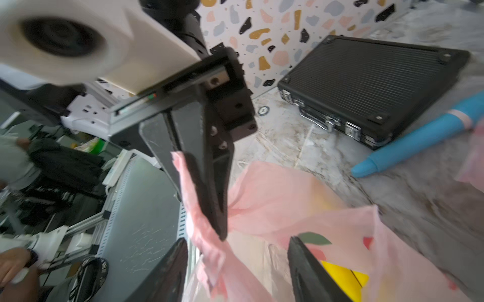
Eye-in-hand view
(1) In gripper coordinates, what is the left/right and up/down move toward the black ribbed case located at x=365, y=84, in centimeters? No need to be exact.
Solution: 26 centimeters to the right, 5 centimeters up
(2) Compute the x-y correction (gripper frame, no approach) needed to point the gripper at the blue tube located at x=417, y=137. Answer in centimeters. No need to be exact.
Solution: 30 centimeters to the right, 2 centimeters down
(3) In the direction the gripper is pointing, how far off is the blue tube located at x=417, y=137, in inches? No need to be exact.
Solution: 8 inches
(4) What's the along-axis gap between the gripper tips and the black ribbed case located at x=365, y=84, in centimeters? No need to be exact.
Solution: 31 centimeters
